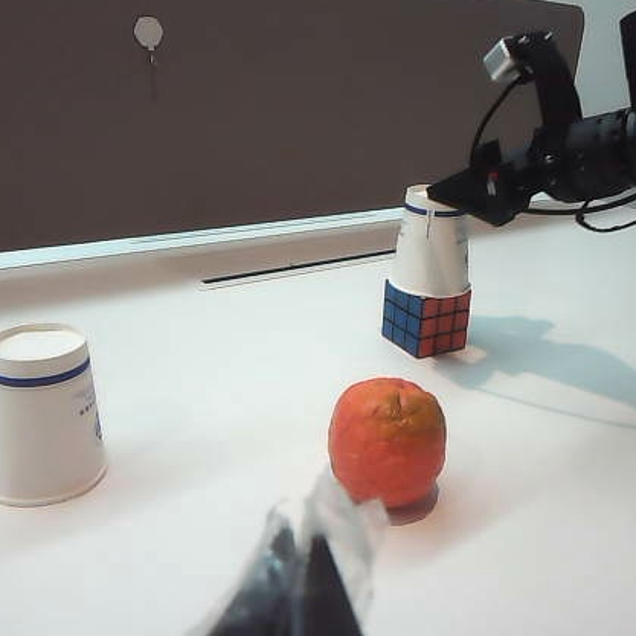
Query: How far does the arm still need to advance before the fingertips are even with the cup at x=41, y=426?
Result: Approximately 8.6 in
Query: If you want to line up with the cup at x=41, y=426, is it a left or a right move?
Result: Left
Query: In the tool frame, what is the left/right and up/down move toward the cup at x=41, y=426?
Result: 6.5 in to the left / 6.8 in down
